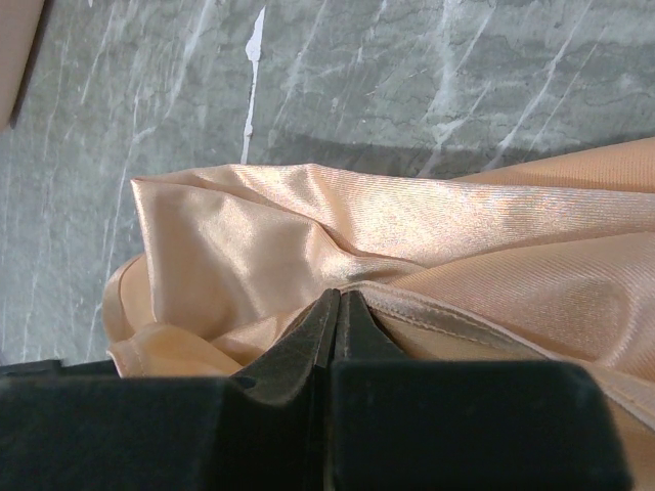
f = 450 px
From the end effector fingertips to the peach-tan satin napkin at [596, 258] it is 3 in.
